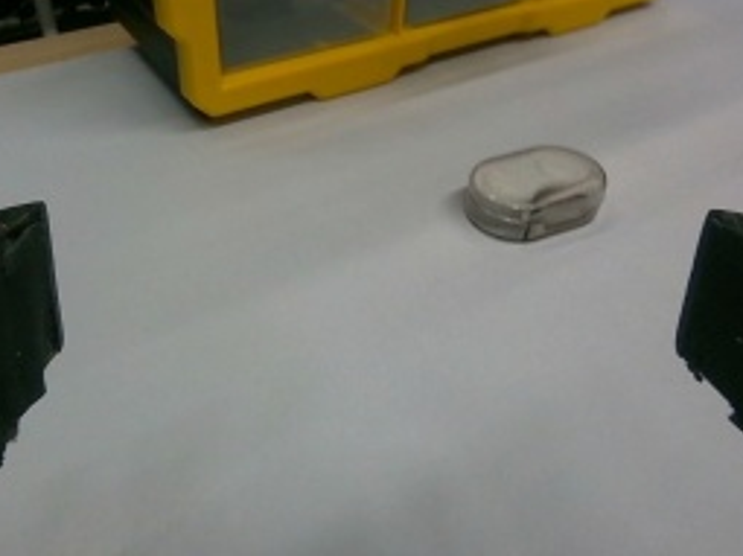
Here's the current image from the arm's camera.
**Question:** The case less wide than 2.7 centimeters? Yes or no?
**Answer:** no

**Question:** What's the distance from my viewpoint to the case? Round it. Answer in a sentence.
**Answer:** From the look of it, the case is 27 centimeters from the camera.

